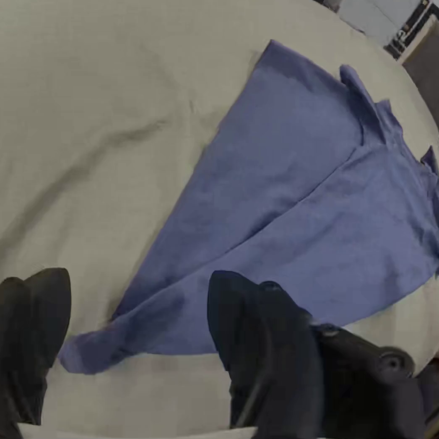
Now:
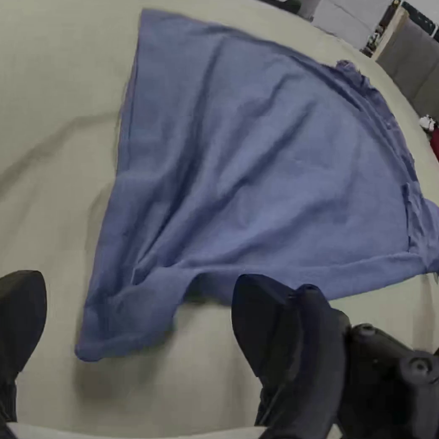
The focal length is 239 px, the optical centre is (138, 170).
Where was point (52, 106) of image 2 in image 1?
[86, 109]
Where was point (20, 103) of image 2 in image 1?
[51, 104]
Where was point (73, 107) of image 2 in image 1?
[108, 111]
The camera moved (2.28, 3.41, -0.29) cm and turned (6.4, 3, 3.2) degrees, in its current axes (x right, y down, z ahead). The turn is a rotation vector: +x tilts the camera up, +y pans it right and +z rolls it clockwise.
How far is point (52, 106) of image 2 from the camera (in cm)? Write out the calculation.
Match in image 1: (86, 109)
Lens distortion: too large to triangulate
Depth ≈ 22.7 cm
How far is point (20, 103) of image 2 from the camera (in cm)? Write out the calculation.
Match in image 1: (51, 104)
Lens distortion: too large to triangulate
Depth ≈ 22.5 cm
